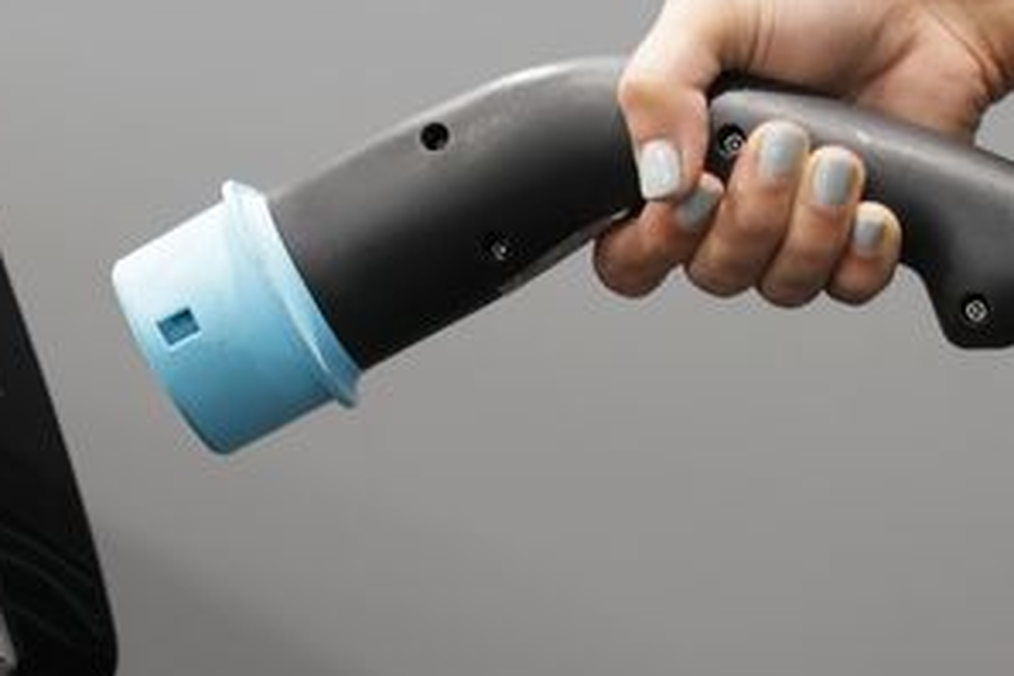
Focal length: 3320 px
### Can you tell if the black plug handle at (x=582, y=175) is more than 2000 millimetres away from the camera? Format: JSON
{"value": false}

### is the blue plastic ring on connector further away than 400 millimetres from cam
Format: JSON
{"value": true}

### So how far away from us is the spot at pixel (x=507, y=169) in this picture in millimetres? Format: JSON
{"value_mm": 888}

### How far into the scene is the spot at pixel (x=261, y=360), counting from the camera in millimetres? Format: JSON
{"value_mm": 875}

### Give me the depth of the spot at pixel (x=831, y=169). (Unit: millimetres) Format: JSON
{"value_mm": 884}

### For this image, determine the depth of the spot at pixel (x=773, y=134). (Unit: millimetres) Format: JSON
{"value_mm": 887}

